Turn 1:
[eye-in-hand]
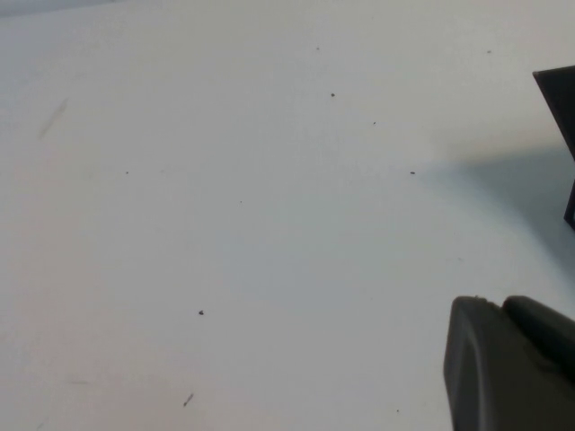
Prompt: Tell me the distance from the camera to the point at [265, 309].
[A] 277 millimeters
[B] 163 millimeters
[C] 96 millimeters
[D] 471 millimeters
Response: A

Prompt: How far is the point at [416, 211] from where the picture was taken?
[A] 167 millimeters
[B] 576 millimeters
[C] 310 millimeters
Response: C

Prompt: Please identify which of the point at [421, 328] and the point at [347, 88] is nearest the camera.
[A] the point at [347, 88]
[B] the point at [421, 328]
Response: B

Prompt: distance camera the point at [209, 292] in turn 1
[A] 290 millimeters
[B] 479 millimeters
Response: A

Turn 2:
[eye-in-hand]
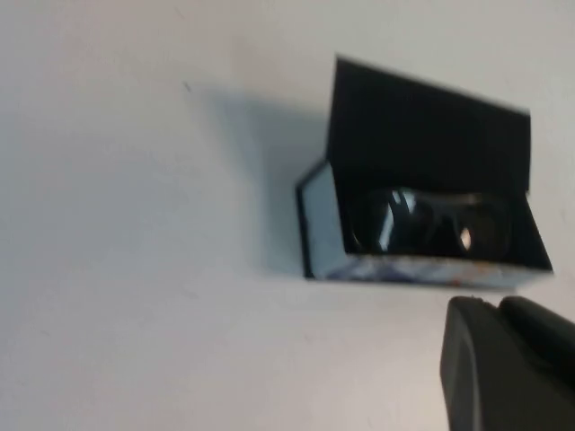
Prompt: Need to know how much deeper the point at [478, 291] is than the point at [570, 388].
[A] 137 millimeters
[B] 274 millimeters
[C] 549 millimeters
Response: B

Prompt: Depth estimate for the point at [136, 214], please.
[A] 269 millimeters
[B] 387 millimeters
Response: A

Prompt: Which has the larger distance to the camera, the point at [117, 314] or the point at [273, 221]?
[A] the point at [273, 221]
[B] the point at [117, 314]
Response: A

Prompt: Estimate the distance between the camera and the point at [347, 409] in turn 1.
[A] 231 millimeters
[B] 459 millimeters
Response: A

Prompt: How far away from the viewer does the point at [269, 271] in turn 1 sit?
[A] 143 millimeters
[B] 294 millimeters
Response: B

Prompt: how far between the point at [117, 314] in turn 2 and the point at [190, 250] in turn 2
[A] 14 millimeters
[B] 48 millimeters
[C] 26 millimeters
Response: B

